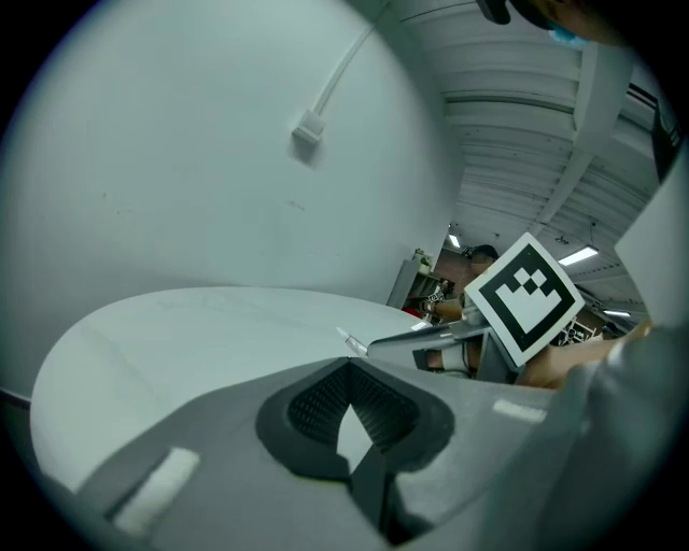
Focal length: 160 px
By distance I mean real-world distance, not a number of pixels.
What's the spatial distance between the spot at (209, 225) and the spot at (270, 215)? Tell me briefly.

It comes to 19.2 cm.

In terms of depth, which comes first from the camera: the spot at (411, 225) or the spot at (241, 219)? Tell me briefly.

The spot at (241, 219) is in front.

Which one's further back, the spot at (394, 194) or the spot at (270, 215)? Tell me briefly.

It's the spot at (394, 194).

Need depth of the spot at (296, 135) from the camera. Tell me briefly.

Somewhere near 41.3 cm.

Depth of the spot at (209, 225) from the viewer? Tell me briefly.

That's 36.9 cm.

